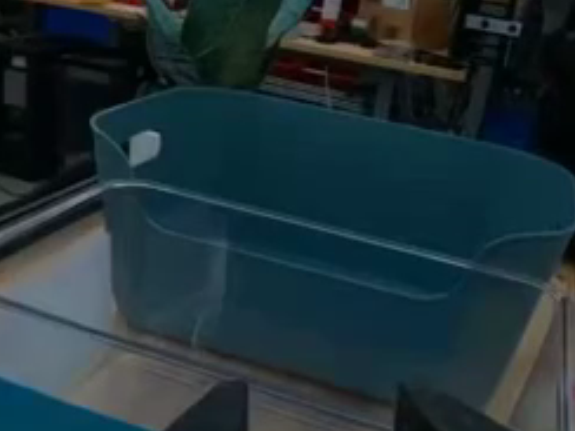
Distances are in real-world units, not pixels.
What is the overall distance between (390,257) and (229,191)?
8.53 inches

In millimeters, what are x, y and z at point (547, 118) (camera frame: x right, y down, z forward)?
(225, -82, 678)

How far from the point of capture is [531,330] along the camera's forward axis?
1.276ft

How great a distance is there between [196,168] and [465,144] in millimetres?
188

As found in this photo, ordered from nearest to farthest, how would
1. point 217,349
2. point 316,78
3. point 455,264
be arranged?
point 455,264 < point 217,349 < point 316,78

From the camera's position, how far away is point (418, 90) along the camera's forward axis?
330.1 cm

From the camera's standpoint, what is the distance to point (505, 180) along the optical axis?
520 mm

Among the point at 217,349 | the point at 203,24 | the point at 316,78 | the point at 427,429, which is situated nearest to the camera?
the point at 427,429

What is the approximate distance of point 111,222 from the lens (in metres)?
0.42

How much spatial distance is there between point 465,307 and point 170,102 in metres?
0.26

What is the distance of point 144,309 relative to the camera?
44.4cm

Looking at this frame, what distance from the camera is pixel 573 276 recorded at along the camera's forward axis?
652mm

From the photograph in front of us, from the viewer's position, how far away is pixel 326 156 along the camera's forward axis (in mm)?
553

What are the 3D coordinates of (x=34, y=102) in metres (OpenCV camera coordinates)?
(-1.007, -0.444, 3.052)

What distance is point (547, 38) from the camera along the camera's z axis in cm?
50.7

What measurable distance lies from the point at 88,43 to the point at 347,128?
2746mm

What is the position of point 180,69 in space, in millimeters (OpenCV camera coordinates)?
(-84, -112, 603)

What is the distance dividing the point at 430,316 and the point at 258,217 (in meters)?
0.10

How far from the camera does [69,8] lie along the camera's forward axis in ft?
10.24

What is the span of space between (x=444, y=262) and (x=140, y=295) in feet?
0.58

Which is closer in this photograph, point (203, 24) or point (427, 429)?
point (427, 429)

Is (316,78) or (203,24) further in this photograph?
(316,78)

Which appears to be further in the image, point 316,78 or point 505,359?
point 316,78
